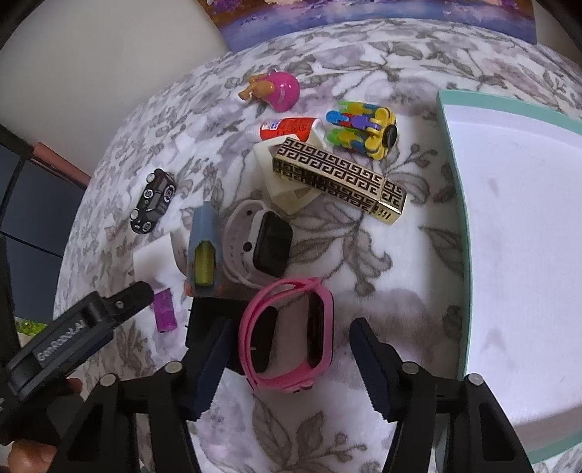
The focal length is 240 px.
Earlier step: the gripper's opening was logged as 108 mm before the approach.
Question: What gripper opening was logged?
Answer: 108 mm

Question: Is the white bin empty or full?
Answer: The part of the white bin in view is empty.

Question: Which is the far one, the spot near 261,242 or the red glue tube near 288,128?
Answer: the red glue tube

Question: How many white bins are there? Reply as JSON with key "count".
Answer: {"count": 1}

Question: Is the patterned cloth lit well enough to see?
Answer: Yes, the light is good enough to see the cloth's leafy pattern clearly.

